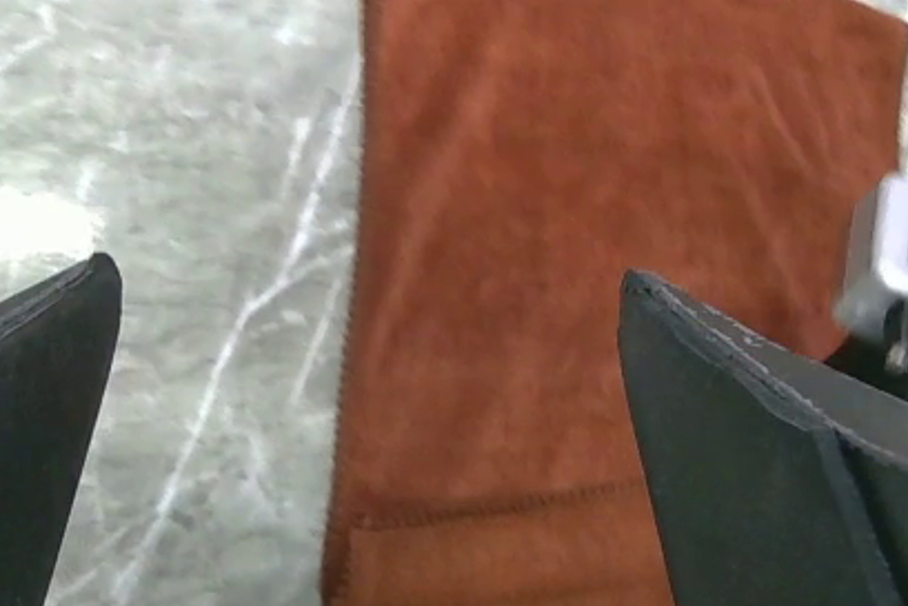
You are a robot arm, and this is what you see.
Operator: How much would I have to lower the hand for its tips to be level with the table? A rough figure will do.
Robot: 18 cm
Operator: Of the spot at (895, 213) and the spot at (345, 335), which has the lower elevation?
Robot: The spot at (345, 335)
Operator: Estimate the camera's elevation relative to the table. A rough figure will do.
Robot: 32 cm
